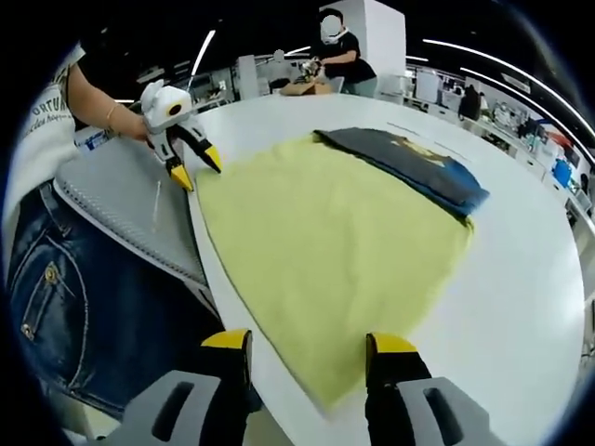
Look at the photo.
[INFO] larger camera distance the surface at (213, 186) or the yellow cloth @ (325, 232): The surface at (213, 186).
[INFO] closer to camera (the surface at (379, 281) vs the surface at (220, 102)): The surface at (379, 281).
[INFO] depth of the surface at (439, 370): 9.0 centimeters.
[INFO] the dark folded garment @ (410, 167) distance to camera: 26.3 centimeters.
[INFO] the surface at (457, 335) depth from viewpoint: 10.4 centimeters.
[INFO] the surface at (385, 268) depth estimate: 15.1 centimeters.
